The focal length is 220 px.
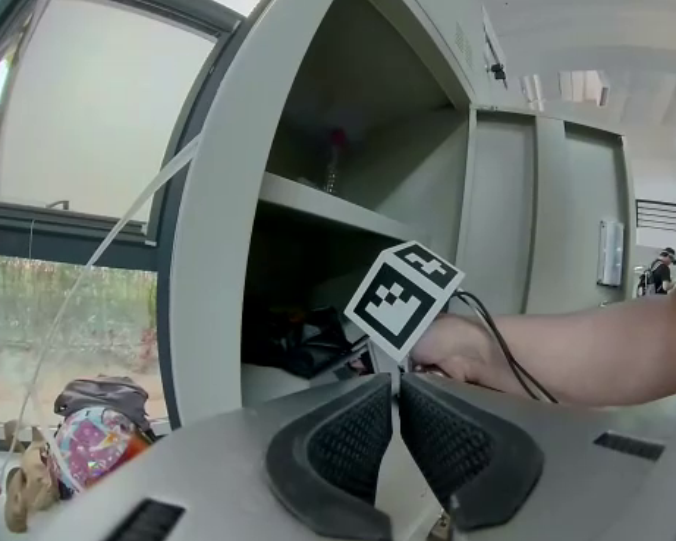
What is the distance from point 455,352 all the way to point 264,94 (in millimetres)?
224

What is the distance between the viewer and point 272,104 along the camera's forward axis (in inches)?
3.66

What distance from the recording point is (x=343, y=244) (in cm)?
46.3

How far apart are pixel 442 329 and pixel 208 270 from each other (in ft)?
0.571

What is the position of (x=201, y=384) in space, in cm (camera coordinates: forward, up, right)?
(9.1, -5.1, -6.4)

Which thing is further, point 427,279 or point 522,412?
point 427,279

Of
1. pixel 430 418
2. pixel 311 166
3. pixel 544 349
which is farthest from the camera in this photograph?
pixel 311 166

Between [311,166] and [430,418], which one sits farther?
[311,166]

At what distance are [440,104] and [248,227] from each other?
34.6cm

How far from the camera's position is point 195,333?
0.089 metres

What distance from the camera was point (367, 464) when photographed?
0.271ft

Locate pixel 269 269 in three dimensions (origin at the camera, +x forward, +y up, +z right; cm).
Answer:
(52.5, 0.3, -16.2)

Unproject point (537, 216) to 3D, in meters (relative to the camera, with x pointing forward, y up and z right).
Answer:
(0.202, 0.070, 0.245)

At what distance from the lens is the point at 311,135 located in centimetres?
47.2

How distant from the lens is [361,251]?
41.9 centimetres

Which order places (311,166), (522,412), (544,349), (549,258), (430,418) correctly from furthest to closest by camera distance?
(311,166), (549,258), (544,349), (430,418), (522,412)

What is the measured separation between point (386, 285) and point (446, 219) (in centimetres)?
18.9

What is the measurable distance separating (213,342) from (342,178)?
0.450 meters

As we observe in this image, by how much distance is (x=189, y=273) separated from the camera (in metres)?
0.086

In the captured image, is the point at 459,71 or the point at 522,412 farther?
the point at 459,71

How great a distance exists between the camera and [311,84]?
30.3 centimetres

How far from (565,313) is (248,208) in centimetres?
34.3

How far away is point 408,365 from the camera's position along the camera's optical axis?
16.3cm
